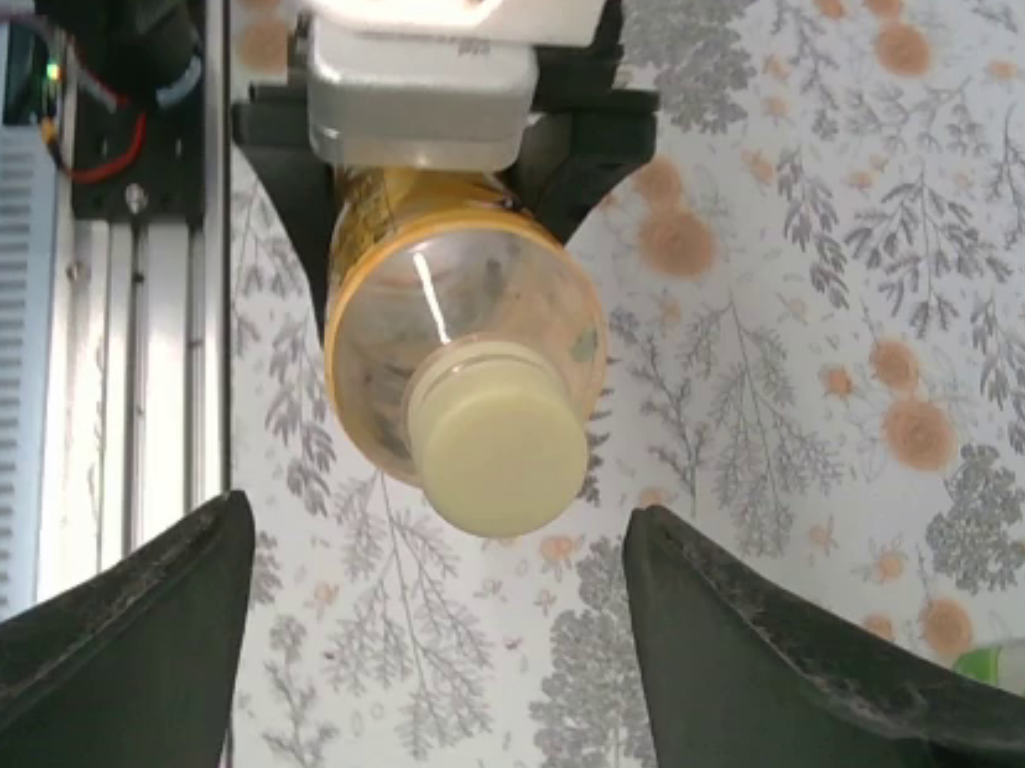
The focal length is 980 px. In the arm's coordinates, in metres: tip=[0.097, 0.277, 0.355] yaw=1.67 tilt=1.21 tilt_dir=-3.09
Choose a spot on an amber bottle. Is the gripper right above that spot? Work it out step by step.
Amber bottle: pixel (444, 315)
Where the gripper would land: (359, 674)
Gap right in the picture ≈ 0.004 m
Gap up in the picture ≈ 0.048 m
Picture right, in the arm's axes = (cos(yaw), sin(yaw)) = (cos(1.67), sin(1.67)) = (-0.099, 0.995)
Picture up, in the arm's axes = (-sin(yaw), cos(yaw)) = (-0.995, -0.099)
Move = gap right × picture right + gap up × picture up = 0.004 × (-0.099, 0.995) + 0.048 × (-0.995, -0.099) = (-0.048, -0.001) m
Target = tip + move = (0.097, 0.277) + (-0.048, -0.001) = (0.049, 0.276) m
Distance to move = √((-0.048)² + (-0.001)²) = 0.048 m
Lined up (within 0.02 m)? 0.048 ≥ 0.02, so no
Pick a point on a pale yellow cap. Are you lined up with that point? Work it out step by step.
Pale yellow cap: pixel (498, 442)
Where the gripper would land: (359, 674)
Gap right in the picture ≈ 0.012 m
Gap up in the picture ≈ 0.017 m
Picture right, in the arm's axes = (cos(yaw), sin(yaw)) = (cos(1.67), sin(1.67)) = (-0.099, 0.995)
Picture up, in the arm's axes = (-sin(yaw), cos(yaw)) = (-0.995, -0.099)
Move = gap right × picture right + gap up × picture up = 0.012 × (-0.099, 0.995) + 0.017 × (-0.995, -0.099) = (-0.018, 0.010) m
Target = tip + move = (0.097, 0.277) + (-0.018, 0.010) = (0.079, 0.287) m
Distance to move = √((-0.018)² + 0.010²) = 0.021 m
Lined up (within 0.02 m)? 0.021 ≥ 0.02, so no
